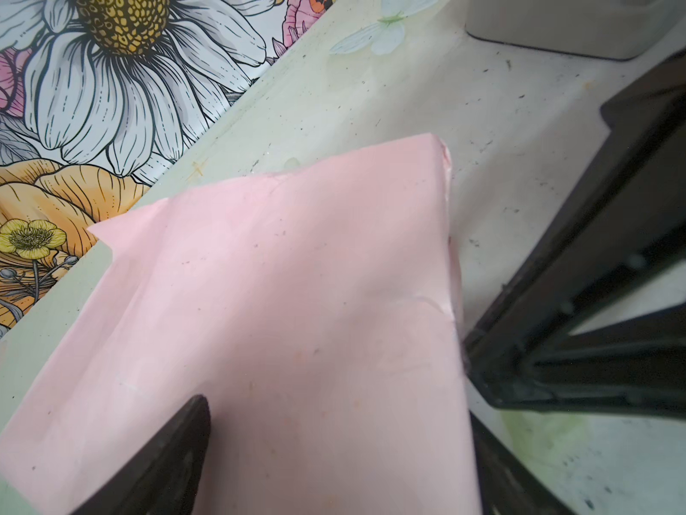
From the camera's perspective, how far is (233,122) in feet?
1.094

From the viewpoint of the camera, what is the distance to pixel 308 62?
322mm

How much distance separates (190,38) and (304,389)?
400mm

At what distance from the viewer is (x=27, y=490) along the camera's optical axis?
0.109m

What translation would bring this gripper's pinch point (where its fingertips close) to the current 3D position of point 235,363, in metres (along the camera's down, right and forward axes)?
(-0.013, -0.031, 0.005)

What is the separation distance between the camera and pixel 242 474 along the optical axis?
0.083 meters

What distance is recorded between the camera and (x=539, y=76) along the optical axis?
19.4cm

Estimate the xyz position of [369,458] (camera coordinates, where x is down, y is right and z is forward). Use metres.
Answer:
(0.047, 0.006, 0.074)

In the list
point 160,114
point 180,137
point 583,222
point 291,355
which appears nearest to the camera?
point 583,222

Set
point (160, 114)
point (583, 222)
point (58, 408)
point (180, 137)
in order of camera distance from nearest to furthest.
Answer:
point (583, 222), point (58, 408), point (160, 114), point (180, 137)

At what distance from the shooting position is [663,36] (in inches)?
6.82

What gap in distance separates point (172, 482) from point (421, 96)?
25.5cm

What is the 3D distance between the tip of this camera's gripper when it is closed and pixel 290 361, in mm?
20

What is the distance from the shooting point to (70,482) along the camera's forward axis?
4.01 inches

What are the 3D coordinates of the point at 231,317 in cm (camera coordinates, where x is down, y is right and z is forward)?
(2.2, -4.4, 11.1)

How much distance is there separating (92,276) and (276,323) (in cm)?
34.1

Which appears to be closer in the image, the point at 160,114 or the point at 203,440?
the point at 203,440

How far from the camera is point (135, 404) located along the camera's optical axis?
0.350 ft

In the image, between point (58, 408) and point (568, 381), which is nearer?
point (568, 381)

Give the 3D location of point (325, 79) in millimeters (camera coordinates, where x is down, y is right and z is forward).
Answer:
(-172, -19, 293)

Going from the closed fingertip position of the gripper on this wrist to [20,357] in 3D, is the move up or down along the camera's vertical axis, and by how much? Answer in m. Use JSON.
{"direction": "down", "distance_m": 0.058}

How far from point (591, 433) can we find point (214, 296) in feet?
0.511

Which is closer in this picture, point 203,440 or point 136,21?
point 203,440

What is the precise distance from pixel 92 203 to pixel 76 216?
25 mm

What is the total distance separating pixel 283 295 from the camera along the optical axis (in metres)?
0.107

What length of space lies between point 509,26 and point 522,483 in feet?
0.832

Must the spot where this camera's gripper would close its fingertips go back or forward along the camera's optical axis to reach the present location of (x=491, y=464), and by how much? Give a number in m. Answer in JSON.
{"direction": "back", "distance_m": 0.025}
